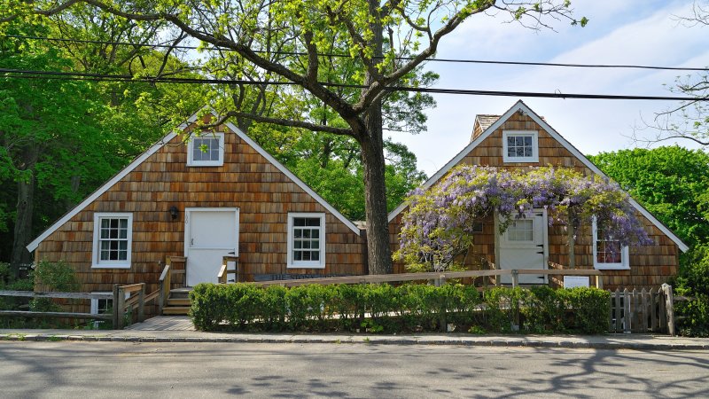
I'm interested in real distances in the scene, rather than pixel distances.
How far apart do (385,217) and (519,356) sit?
498cm

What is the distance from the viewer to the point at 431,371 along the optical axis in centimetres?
841

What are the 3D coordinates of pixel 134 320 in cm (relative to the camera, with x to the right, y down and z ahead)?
(-530, 291, 1396)

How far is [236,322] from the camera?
1216 centimetres

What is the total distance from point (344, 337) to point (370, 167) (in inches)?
162

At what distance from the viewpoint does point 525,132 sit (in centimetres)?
1720

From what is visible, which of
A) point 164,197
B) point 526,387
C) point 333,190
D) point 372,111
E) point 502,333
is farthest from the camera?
point 333,190

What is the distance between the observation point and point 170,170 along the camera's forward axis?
17000mm

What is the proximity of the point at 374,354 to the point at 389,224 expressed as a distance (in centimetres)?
718

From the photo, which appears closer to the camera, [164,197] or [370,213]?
[370,213]

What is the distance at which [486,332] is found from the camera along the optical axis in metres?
11.8

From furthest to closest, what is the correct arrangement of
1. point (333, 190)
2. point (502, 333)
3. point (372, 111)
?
point (333, 190) > point (372, 111) > point (502, 333)

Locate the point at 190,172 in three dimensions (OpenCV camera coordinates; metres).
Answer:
(-4.83, -0.79, 17.05)

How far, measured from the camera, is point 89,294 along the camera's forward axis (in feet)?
42.6

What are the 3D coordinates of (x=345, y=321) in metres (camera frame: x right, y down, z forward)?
(-0.19, 2.51, 11.92)

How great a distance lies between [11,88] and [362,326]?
15131mm

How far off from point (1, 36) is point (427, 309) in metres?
11.5

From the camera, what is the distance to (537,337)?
1138cm

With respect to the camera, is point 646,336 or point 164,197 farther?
point 164,197

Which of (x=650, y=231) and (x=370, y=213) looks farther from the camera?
(x=650, y=231)

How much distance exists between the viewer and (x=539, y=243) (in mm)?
17094

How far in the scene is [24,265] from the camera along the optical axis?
70.6 ft

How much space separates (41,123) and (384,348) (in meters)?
15.1
